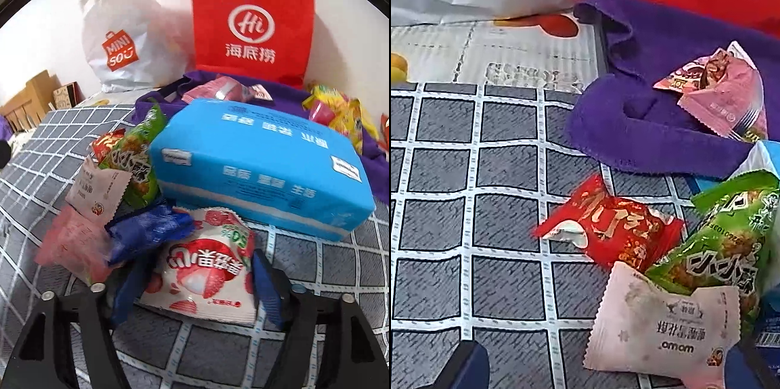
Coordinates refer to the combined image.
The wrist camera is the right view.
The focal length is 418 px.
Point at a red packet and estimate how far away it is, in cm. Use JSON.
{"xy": [607, 227], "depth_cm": 21.2}
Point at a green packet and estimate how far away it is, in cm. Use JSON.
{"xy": [716, 243], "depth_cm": 20.4}
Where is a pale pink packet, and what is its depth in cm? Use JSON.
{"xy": [661, 327], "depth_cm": 19.2}
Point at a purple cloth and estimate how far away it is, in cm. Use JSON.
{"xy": [654, 107], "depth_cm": 30.7}
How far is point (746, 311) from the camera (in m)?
0.22
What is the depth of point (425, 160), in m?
0.23
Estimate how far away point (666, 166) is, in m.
0.26
